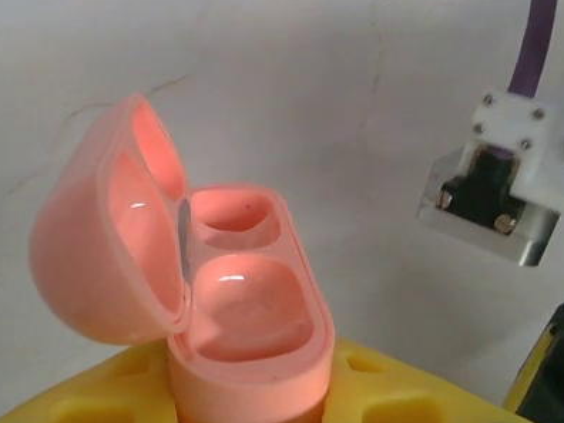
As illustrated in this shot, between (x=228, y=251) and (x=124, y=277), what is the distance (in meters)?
0.022

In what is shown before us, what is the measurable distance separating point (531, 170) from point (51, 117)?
0.204 m

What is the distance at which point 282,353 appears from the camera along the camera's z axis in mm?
73

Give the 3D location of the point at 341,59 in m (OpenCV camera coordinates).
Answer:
(0.037, -0.096, 0.350)

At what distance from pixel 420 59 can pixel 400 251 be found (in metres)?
0.158

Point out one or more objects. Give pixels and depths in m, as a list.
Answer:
- charging case (249,322): 0.077 m

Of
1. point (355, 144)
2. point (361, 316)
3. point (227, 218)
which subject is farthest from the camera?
point (355, 144)

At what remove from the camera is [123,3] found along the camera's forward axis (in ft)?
1.014

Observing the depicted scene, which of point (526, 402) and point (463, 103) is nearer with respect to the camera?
point (526, 402)

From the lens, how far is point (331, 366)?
74mm

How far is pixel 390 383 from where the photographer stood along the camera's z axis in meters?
0.076

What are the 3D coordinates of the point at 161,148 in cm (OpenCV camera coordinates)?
(-2.2, -1.1, 9.9)

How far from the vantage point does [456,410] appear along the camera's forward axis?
70mm

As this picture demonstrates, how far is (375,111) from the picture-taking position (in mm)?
336

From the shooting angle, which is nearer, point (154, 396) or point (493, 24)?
point (154, 396)

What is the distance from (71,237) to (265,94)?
0.847ft

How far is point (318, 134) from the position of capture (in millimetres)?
310

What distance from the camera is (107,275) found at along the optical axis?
0.206 ft
